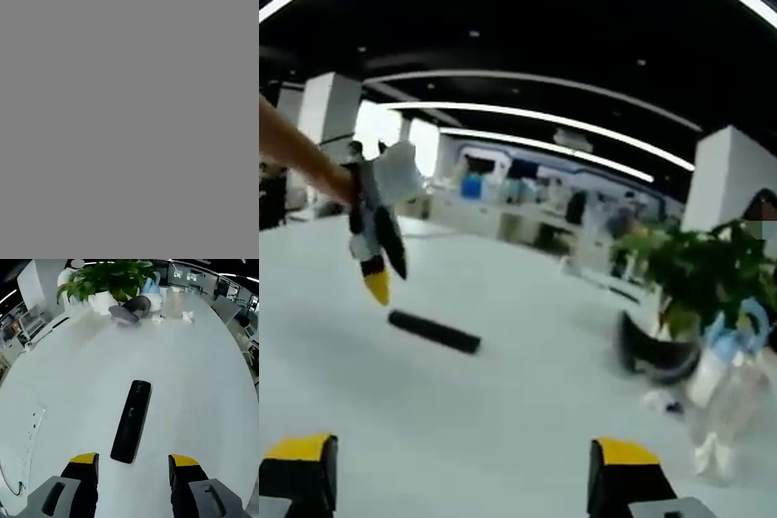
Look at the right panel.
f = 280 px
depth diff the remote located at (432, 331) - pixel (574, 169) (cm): -475.2
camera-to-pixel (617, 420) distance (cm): 31.6
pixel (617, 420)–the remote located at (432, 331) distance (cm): 29.7
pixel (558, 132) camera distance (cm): 497.5
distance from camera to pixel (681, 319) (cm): 45.0
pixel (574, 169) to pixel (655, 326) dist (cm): 503.1
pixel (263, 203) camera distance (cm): 167.1
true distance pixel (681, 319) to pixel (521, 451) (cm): 37.4
